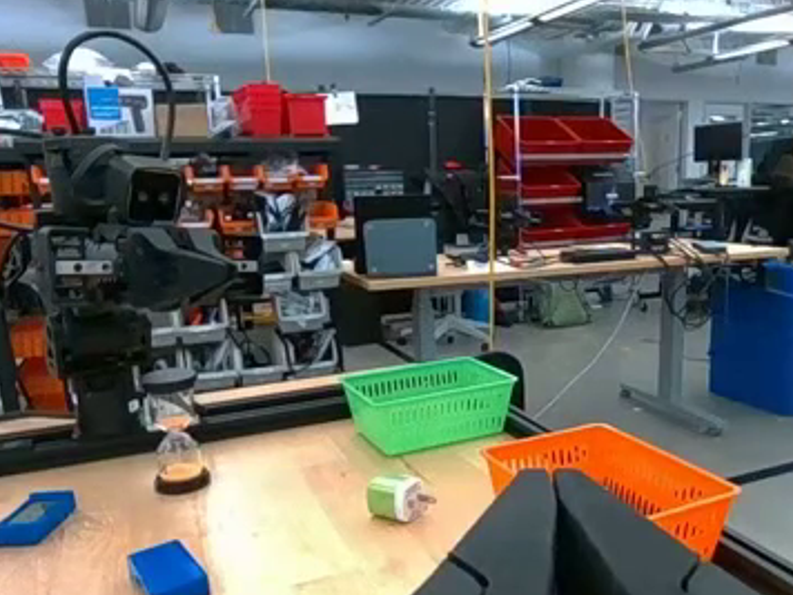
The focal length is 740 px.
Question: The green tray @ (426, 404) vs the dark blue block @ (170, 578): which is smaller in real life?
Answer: The dark blue block.

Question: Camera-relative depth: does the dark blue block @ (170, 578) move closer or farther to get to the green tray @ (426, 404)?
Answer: Farther.

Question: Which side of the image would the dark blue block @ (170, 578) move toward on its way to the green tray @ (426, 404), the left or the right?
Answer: Right.

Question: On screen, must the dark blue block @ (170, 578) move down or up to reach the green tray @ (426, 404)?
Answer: Up.

